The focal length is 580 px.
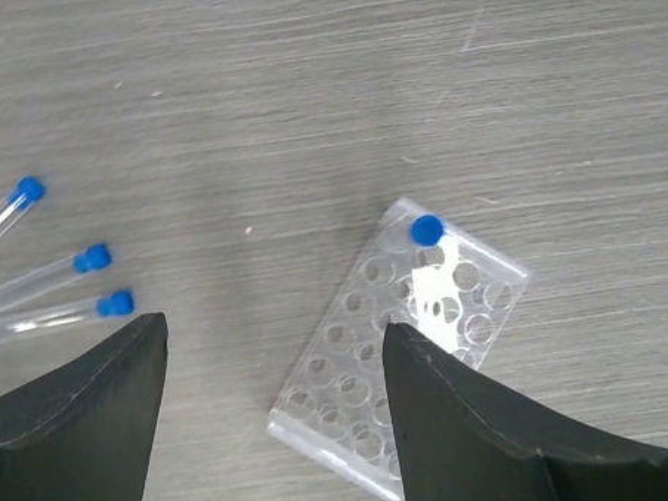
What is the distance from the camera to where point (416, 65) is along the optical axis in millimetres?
327

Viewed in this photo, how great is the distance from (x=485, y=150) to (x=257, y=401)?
18.6cm

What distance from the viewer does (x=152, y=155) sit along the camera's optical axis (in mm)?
311

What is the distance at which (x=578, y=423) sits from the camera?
3.35 inches

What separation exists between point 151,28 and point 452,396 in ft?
0.954

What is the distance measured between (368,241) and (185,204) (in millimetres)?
102

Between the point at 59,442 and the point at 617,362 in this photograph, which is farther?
the point at 617,362

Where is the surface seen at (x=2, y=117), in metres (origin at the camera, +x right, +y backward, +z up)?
(-0.183, -0.305, 0.074)

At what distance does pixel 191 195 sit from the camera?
312 millimetres

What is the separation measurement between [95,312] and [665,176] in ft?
1.058

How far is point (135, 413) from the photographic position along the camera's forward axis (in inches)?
4.58

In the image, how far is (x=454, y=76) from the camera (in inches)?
12.93

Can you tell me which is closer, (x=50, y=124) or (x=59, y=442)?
(x=59, y=442)

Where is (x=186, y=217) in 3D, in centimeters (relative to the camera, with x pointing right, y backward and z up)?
(-8.0, -31.1, 1.8)

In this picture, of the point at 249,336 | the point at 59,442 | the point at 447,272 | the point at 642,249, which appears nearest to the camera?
the point at 59,442

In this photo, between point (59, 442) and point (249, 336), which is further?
point (249, 336)

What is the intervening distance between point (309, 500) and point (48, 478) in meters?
0.259

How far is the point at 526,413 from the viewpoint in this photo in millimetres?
89

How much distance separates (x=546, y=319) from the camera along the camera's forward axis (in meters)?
0.325

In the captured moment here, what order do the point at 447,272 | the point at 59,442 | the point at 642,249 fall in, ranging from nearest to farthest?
1. the point at 59,442
2. the point at 447,272
3. the point at 642,249

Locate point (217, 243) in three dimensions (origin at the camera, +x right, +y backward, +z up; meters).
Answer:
(-0.064, -0.312, 0.004)

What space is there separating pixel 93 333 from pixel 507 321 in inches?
8.88

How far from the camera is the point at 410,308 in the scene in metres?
0.297
